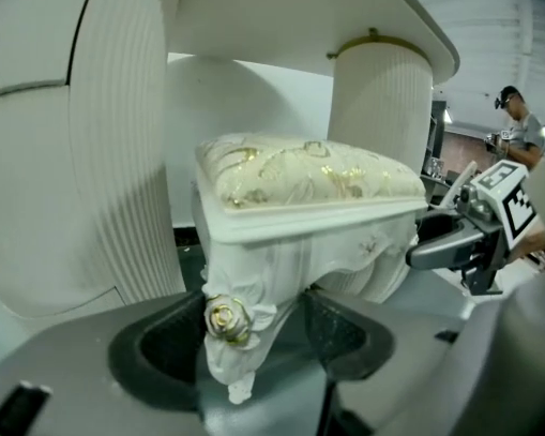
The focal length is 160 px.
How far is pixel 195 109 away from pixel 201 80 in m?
0.10

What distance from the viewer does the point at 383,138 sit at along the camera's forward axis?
295 millimetres

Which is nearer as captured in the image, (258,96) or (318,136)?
(258,96)

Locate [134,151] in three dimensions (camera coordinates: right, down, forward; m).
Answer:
(-0.157, -0.076, 0.138)

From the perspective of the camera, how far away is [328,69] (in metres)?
0.43

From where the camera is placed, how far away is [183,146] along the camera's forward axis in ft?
1.51

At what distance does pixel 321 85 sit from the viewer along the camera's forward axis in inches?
22.45

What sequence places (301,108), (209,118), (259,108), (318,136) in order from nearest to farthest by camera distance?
(209,118) < (259,108) < (301,108) < (318,136)

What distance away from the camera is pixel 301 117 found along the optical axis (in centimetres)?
59.6

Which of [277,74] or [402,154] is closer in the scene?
[402,154]

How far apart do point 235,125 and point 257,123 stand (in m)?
0.09

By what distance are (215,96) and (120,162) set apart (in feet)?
1.54

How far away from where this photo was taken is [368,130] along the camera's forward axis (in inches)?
12.14

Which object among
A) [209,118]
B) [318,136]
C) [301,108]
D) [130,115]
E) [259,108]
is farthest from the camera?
[318,136]

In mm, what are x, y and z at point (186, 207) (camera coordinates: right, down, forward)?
(-320, -39, 553)

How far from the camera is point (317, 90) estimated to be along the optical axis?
570 mm

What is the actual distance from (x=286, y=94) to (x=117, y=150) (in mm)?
623

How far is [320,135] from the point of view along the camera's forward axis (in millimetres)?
668

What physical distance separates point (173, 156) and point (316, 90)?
630 mm

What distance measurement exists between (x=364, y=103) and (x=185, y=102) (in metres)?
0.51

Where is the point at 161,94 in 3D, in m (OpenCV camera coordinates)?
(-0.164, -0.186, 0.171)

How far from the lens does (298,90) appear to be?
0.54m
